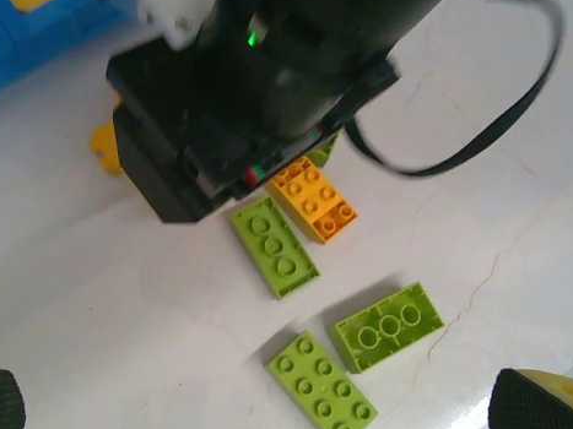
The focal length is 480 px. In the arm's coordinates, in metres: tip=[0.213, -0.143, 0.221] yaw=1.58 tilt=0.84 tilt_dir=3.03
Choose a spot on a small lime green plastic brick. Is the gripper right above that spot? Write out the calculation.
Small lime green plastic brick: pixel (303, 369)
Where the gripper would land: (210, 406)
Gap right in the picture ≈ 0.053 m
Gap up in the picture ≈ 0.020 m
Picture right, in the arm's axes = (cos(yaw), sin(yaw)) = (cos(1.58), sin(1.58)) = (-0.009, 1.000)
Picture up, in the arm's axes = (-sin(yaw), cos(yaw)) = (-1.000, -0.009)
Move = gap right · picture right + gap up · picture up = 0.053 · (-0.009, 1.000) + 0.020 · (-1.000, -0.009) = (-0.020, 0.053) m
New position = tip + move = (0.213, -0.143) + (-0.020, 0.053) = (0.193, -0.090) m
Distance to move = √((-0.020)² + 0.053²) = 0.057 m
Lined up (within 0.02 m)? 0.057 ≥ 0.02, so no
